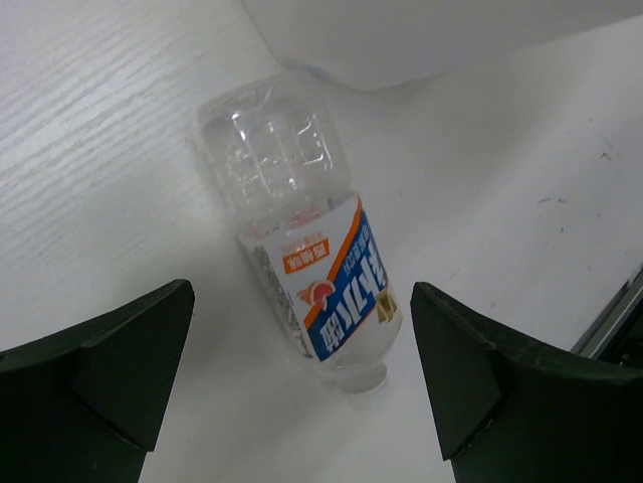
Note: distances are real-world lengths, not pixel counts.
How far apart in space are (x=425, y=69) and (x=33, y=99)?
19.5cm

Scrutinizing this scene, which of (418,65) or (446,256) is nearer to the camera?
(418,65)

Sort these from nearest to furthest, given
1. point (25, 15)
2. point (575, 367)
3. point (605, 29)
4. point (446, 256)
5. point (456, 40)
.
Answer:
1. point (575, 367)
2. point (456, 40)
3. point (25, 15)
4. point (446, 256)
5. point (605, 29)

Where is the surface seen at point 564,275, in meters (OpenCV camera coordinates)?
(0.231, 0.027, 0.360)

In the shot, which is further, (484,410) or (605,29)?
(605,29)

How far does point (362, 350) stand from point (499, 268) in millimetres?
179

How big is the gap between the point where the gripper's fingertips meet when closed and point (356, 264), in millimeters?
60

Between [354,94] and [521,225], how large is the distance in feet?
0.612

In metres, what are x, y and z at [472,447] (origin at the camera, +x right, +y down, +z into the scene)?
(0.037, 0.047, 0.091)

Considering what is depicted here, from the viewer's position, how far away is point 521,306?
1.125 ft

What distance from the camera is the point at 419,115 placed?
0.925 feet

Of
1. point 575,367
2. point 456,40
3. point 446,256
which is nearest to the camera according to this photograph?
point 575,367

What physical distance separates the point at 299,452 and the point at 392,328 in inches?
4.91

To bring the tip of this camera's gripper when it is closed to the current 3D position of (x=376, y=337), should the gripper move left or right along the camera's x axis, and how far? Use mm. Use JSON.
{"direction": "right", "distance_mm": 39}

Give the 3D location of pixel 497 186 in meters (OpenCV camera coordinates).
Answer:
(0.149, -0.047, 0.317)

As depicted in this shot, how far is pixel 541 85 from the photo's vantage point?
32.4cm

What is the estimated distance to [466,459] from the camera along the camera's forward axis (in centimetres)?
9.5

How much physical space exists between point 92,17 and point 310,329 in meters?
0.194

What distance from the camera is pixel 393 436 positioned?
30.3cm

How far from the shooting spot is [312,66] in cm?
22.7

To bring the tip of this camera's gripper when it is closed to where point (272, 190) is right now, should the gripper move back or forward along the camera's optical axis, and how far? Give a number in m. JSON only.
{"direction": "forward", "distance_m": 0.039}

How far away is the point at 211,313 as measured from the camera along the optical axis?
239 millimetres

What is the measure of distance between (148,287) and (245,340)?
68mm

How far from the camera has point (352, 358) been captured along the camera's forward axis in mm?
209

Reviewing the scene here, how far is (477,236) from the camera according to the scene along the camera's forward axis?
0.315 metres

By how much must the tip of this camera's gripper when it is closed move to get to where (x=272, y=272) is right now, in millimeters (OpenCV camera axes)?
(-15, -4, 45)

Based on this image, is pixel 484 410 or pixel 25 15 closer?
pixel 484 410
